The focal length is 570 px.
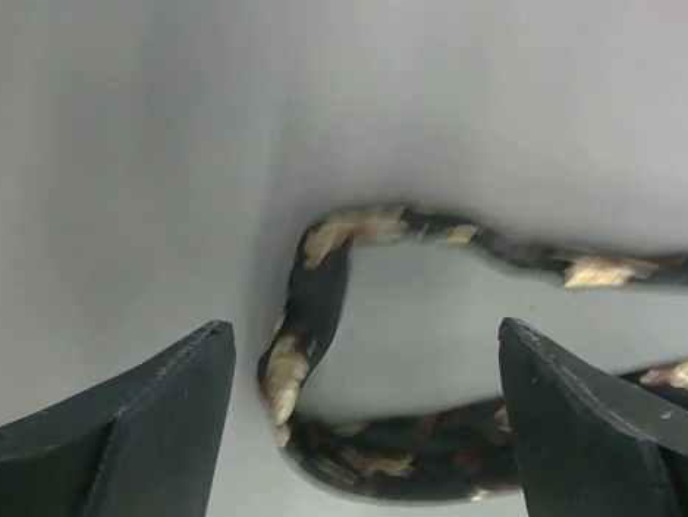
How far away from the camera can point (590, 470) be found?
0.284ft

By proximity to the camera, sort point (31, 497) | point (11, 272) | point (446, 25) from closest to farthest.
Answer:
1. point (31, 497)
2. point (11, 272)
3. point (446, 25)

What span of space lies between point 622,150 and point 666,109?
0.026 m

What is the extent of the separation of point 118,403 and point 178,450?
0.83 inches

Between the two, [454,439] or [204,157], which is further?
[454,439]

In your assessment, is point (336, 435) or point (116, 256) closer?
point (116, 256)

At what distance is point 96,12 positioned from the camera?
178mm

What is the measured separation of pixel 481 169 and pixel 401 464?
0.373 ft

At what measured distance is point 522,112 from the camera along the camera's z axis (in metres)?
0.212

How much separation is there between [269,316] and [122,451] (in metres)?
0.116

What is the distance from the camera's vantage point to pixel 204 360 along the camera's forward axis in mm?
125

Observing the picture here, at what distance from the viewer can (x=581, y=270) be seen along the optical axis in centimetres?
22.5

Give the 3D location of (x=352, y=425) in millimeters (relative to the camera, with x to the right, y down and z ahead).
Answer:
(3, 61, 211)

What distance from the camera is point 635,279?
23.1 cm

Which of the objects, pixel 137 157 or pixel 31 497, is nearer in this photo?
pixel 31 497

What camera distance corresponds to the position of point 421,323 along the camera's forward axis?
213mm

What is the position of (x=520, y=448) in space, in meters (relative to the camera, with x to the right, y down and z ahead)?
(0.040, 0.043, 0.128)

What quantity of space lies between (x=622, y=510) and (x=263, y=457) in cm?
15.0

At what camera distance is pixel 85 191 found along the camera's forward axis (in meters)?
0.183

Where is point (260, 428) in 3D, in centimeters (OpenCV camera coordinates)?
(-3.0, 6.0, 20.4)

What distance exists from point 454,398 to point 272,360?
0.075 m

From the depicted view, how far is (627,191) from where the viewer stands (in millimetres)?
226

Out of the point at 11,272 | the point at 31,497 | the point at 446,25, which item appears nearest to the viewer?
the point at 31,497
